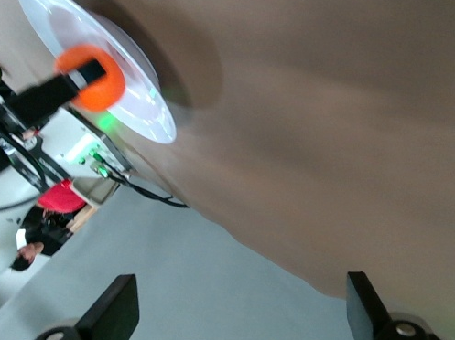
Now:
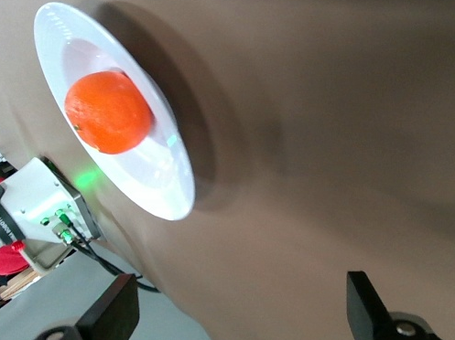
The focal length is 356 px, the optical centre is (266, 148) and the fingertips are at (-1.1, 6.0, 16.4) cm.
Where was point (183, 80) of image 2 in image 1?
[144, 29]
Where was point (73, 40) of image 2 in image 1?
[52, 8]
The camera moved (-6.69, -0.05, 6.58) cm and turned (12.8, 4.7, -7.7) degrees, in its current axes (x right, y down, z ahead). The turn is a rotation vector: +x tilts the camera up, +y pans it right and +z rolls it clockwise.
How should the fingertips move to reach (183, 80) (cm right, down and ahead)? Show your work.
Match in image 1: (144, 29)
Lens distortion: small
Without the rotation = (144, 29) rotated by (-12.8, -4.7, 7.7) degrees = (129, 94)
Shift in x = 129 - 183 = -54 px
Pixels from centre = 129 - 266 = -137 px
Depth = (focal length * move right - pixels from centre * move ahead) / shift = (356 * (-6.69) - (-137) * 6.58) / (-54) = (-2381.64 - (-901.46)) / (-54) = -1480.18 / (-54) = 27.4 cm
Right of the camera = (x - centre x) * depth / focal length = (183 - 266) * 27.4 / 356 = -6.4 cm
Down from the camera = (y - centre y) * depth / focal length = (80 - 148) * 27.4 / 356 = -5.2 cm
Offset = (right, down, depth) - fingertips = (-6.4, -5.2, 27.4) - (-1.1, 6.0, 16.4) = (-5.3, -11.2, 11.0) cm
Between the fingers? no
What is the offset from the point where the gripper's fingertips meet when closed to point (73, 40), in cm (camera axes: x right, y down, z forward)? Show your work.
Match in image 1: (52, 8)
Lens distortion: small
Without the rotation = (52, 8) rotated by (-12.8, -4.7, 7.7) degrees = (42, 61)
Shift in x = 42 - 73 = -31 px
Pixels from centre = 42 - 266 = -224 px
Depth = (focal length * move right - pixels from centre * move ahead) / shift = (356 * (-6.69) - (-224) * 6.58) / (-31) = (-2381.64 - (-1473.92)) / (-31) = -907.72 / (-31) = 29.3 cm
Right of the camera ~ -16.0 cm
Down from the camera ~ -9.0 cm
Offset = (right, down, depth) - fingertips = (-16.0, -9.0, 29.3) - (-1.1, 6.0, 16.4) = (-14.9, -15.0, 12.9) cm
Between the fingers? no
